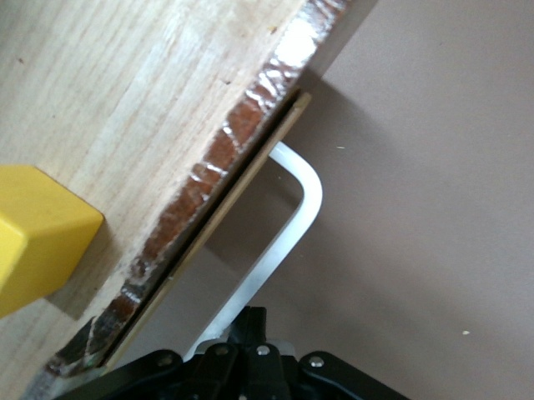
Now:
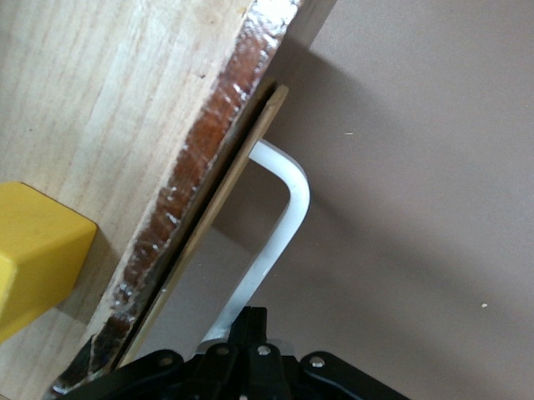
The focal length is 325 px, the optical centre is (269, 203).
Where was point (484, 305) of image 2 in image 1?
[465, 332]
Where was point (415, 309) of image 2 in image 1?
[395, 331]
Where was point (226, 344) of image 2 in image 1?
on the gripper
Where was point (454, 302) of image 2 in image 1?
[435, 326]
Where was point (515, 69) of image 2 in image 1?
[497, 99]
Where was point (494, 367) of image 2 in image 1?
out of view
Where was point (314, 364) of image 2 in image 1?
on the gripper
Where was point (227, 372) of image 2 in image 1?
on the gripper
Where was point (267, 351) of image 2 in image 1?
on the gripper
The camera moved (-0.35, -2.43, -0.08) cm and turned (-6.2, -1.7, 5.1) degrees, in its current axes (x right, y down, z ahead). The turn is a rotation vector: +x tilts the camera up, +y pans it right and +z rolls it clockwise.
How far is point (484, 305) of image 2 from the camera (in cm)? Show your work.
In image 1: (465, 332)
Lens distortion: small
With the camera's turn undone = (465, 332) rotated by (6.2, 1.7, -5.1) degrees = (481, 277)
Shift in y = 277 − 305 = -28 px
Pixels from centre = 277 − 203 = 74 px
Depth = (focal length × move down − pixels from centre × move ahead) / shift = (325 × (-2.43) − 74 × (-0.08)) / (-28) = (-789.75 − (-5.92)) / (-28) = -783.83 / (-28) = 28.0 cm
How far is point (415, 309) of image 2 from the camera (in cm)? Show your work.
In image 1: (395, 331)
Lens distortion: small
With the camera's turn undone = (395, 331) rotated by (6.2, 1.7, -5.1) degrees = (411, 282)
Shift in y = 282 − 309 = -27 px
Pixels from centre = 282 − 203 = 79 px
Depth = (focal length × move down − pixels from centre × move ahead) / shift = (325 × (-2.43) − 79 × (-0.08)) / (-27) = (-789.75 − (-6.32)) / (-27) = -783.43 / (-27) = 29.0 cm
